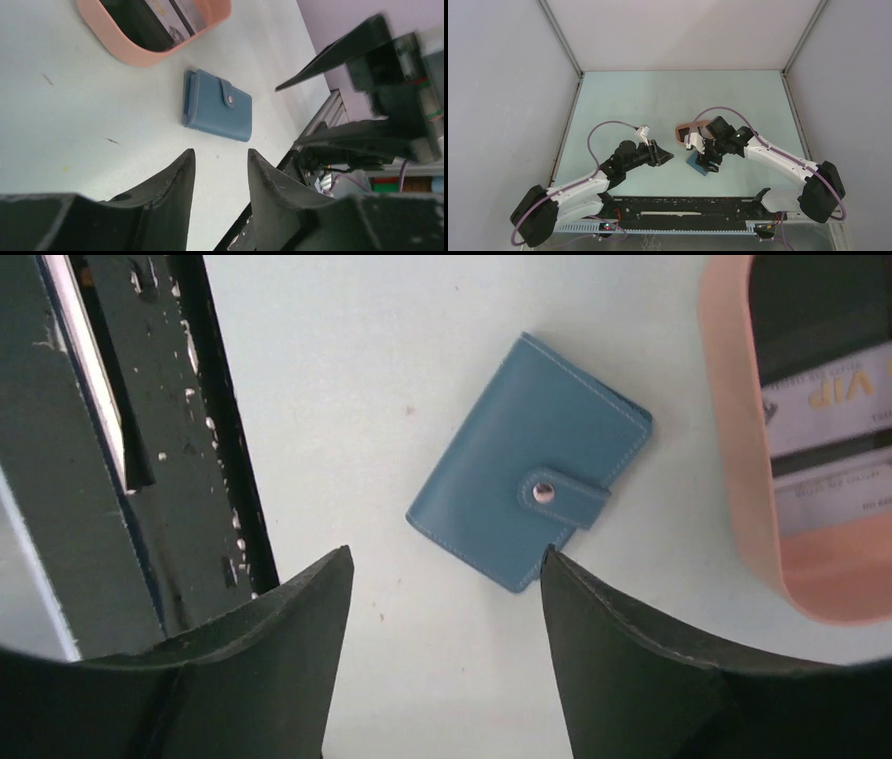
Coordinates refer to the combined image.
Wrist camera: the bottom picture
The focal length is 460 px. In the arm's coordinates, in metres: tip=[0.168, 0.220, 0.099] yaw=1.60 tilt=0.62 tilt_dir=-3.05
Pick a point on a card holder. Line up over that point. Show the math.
Card holder: pixel (526, 476)
Going straight down, the gripper lands at: (452, 502)
Gap right in the picture: about 0.034 m
Gap up in the picture: about 0.014 m
Picture right, in the arm's axes = (cos(yaw), sin(yaw)) = (cos(1.60), sin(1.60)) = (-0.029, 1.000)
Picture up, in the arm's axes = (-sin(yaw), cos(yaw)) = (-1.000, -0.029)
Move = gap right * picture right + gap up * picture up = 0.034 * (-0.029, 1.000) + 0.014 * (-1.000, -0.029) = (-0.015, 0.034) m
Goal = tip + move = (0.168, 0.220) + (-0.015, 0.034) = (0.153, 0.254) m
Length of the move = sqrt((-0.015)^2 + 0.034^2) = 0.037 m
Lined up before moving (within 0.02 m)? 0.037 >= 0.02, so no
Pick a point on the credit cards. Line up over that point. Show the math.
Credit cards: pixel (831, 413)
Going straight down, the gripper lands at: (452, 502)
Gap right in the picture: about 0.174 m
Gap up in the picture: about 0.043 m
Picture right, in the arm's axes = (cos(yaw), sin(yaw)) = (cos(1.60), sin(1.60)) = (-0.029, 1.000)
Picture up, in the arm's axes = (-sin(yaw), cos(yaw)) = (-1.000, -0.029)
Move = gap right * picture right + gap up * picture up = 0.174 * (-0.029, 1.000) + 0.043 * (-1.000, -0.029) = (-0.048, 0.173) m
Goal = tip + move = (0.168, 0.220) + (-0.048, 0.173) = (0.120, 0.393) m
Length of the move = sqrt((-0.048)^2 + 0.173^2) = 0.180 m
Lined up before moving (within 0.02 m)? 0.180 >= 0.02, so no
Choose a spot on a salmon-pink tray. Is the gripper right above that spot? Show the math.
Salmon-pink tray: pixel (731, 465)
Going straight down, the gripper lands at: (452, 502)
Gap right in the picture: about 0.133 m
Gap up in the picture: about 0.017 m
Picture right, in the arm's axes = (cos(yaw), sin(yaw)) = (cos(1.60), sin(1.60)) = (-0.029, 1.000)
Picture up, in the arm's axes = (-sin(yaw), cos(yaw)) = (-1.000, -0.029)
Move = gap right * picture right + gap up * picture up = 0.133 * (-0.029, 1.000) + 0.017 * (-1.000, -0.029) = (-0.021, 0.133) m
Goal = tip + move = (0.168, 0.220) + (-0.021, 0.133) = (0.147, 0.353) m
Length of the move = sqrt((-0.021)^2 + 0.133^2) = 0.135 m
Lined up (within 0.02 m)? 0.135 >= 0.02, so no
